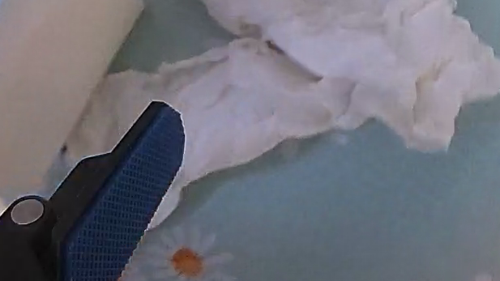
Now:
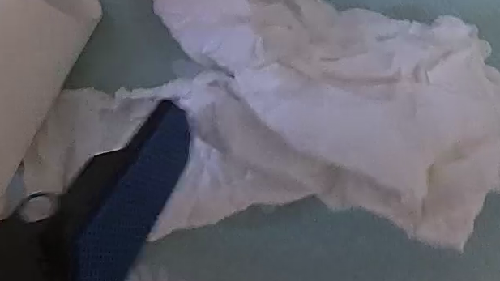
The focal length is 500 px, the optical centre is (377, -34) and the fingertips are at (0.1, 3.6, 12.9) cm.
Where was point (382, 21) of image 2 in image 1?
out of view
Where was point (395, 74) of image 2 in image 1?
[385, 19]
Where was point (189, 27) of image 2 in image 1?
[223, 0]
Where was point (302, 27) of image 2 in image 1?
out of view
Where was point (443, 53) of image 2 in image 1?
[421, 3]
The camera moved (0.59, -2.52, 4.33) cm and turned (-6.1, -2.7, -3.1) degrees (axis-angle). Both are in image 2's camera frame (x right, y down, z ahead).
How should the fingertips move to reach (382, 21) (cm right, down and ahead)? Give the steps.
Match in image 1: out of view, so can't triangulate
Depth ≈ 13.3 cm
Right of the camera = (x - centre x) · depth / focal length = (382 - 377) · 13.3 / 500 = 0.1 cm
Down from the camera = (y - centre y) · depth / focal length = (21 - (-34)) · 13.3 / 500 = 1.5 cm
Offset = (right, down, depth) - fingertips = (0.1, 1.5, 13.3) - (0.1, 3.6, 12.9) = (0.0, -2.1, 0.4) cm
Between the fingers? no
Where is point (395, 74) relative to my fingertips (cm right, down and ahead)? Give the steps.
Match in image 1: (385, 19)
Lens distortion: small
Corrected for the turn = (385, 19) rotated by (6.1, 2.7, 3.1) degrees = (407, -33)
Shift in y = -33 - 74 = -107 px
Pixels from centre = -33 - (-34) = 1 px
Depth = (focal length · move down - pixels from centre · move ahead) / shift = (500 · (-2.52) - 1 · 4.33) / (-107) = (-1260 - 4.33) / (-107) = -1264.33 / (-107) = 11.8 cm
Right of the camera = (x - centre x) · depth / focal length = (395 - 377) · 11.8 / 500 = 0.4 cm
Down from the camera = (y - centre y) · depth / focal length = (74 - (-34)) · 11.8 / 500 = 2.5 cm
Offset = (right, down, depth) - fingertips = (0.4, 2.5, 11.8) - (0.1, 3.6, 12.9) = (0.3, -1.1, -1.1) cm
Between the fingers? maybe
